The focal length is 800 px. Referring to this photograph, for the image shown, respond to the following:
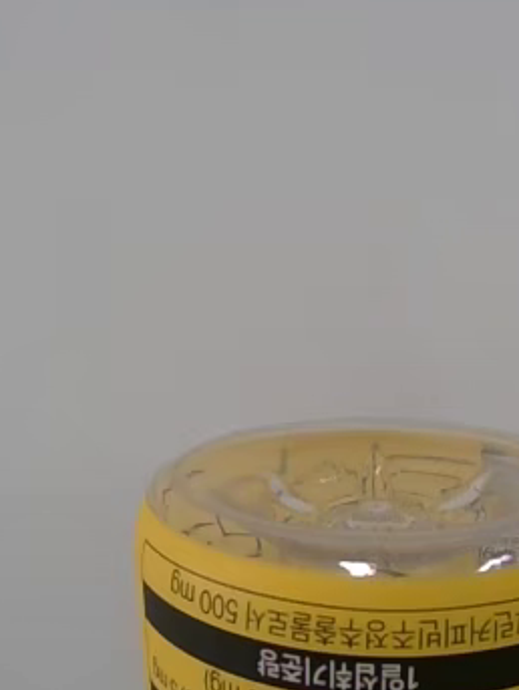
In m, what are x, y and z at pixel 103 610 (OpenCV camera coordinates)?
(-0.075, 0.127, 0.371)

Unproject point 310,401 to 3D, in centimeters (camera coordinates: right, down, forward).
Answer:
(2.2, 2.4, 33.3)

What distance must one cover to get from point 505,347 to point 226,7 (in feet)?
0.54

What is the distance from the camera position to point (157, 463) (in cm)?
34.6

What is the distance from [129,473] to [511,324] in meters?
0.17

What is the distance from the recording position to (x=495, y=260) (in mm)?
311

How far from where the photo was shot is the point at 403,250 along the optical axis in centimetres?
31.3

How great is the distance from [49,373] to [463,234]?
177 mm

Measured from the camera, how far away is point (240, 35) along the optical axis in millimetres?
306

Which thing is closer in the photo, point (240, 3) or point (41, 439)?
point (240, 3)

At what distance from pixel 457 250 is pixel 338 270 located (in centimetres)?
4.7

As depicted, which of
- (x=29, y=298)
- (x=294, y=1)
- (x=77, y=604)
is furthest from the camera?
(x=77, y=604)

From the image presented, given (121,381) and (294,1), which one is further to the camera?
(121,381)

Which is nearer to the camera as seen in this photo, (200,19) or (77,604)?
(200,19)

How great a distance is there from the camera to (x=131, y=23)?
1.015 ft

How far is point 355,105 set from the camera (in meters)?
0.30

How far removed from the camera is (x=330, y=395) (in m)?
0.33

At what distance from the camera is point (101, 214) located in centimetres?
32.4

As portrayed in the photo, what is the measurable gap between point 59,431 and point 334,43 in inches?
7.47

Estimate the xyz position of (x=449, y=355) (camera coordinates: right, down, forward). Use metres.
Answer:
(0.078, 0.004, 0.323)

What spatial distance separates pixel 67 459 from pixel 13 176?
0.12 m

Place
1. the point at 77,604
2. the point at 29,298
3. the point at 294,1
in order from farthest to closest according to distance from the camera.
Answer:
1. the point at 77,604
2. the point at 29,298
3. the point at 294,1

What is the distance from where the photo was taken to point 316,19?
0.986 ft
